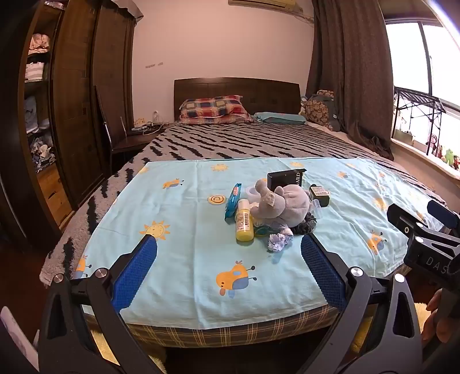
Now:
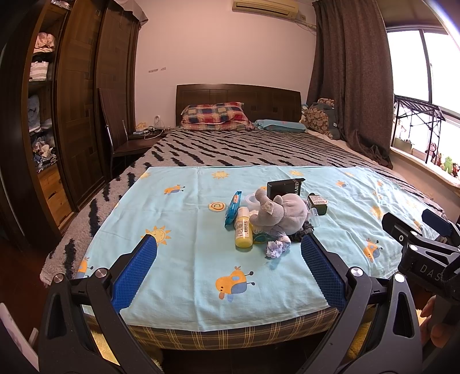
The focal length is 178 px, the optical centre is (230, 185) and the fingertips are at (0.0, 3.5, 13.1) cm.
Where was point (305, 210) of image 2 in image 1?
[307, 201]
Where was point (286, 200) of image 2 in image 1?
[287, 191]
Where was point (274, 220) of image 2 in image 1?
[276, 212]
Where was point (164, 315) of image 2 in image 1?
[163, 312]
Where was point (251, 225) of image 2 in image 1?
[252, 217]
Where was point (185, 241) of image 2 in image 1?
[184, 236]
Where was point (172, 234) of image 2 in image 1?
[171, 229]
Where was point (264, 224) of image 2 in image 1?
[266, 216]
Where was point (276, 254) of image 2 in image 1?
[278, 247]
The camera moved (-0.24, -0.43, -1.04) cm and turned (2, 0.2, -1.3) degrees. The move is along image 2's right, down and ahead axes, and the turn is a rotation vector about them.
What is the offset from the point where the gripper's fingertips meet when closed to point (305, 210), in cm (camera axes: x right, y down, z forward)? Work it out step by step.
Same point in image 1: (307, 201)
Lens distortion: small
Without the rotation = (307, 201) rotated by (-2, -0.2, 1.3) degrees = (306, 209)
Parallax in x = 306 - 305 = 1 px, too small to triangulate
Depth ≈ 31.3 cm
Right of the camera ≈ 14.2 cm
Down from the camera ≈ 4.7 cm
From the fingertips = (right, down, depth) - fingertips = (14.2, 4.7, 31.3) - (0.0, 3.5, 13.1) = (14.2, 1.2, 18.2) cm
Is that point where the fingertips would close? no
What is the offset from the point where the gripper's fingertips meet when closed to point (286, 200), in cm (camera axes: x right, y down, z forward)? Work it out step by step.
Same point in image 1: (287, 191)
Lens distortion: small
Without the rotation = (287, 191) rotated by (-2, -0.2, 1.3) degrees = (286, 199)
Parallax in y = 199 - 200 = -1 px, too small to triangulate
Depth ≈ 31.1 cm
Right of the camera ≈ 10.3 cm
Down from the camera ≈ 2.8 cm
From the fingertips = (right, down, depth) - fingertips = (10.3, 2.8, 31.1) - (0.0, 3.5, 13.1) = (10.3, -0.7, 18.0) cm
Is that point where the fingertips would close? no
